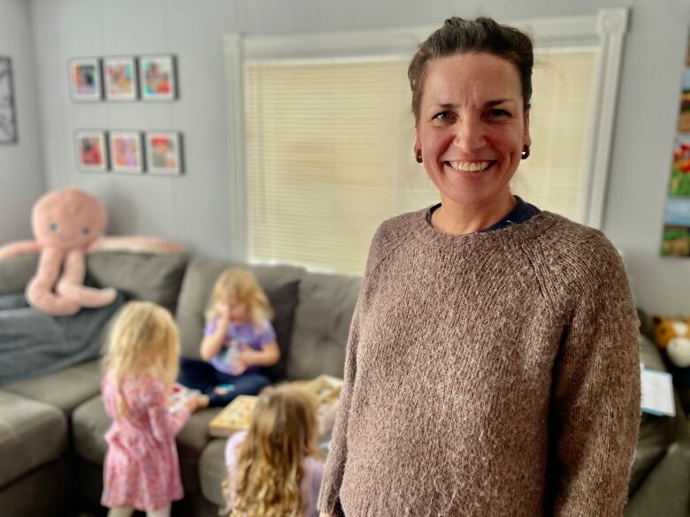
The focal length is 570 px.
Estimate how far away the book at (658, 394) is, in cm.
173.5
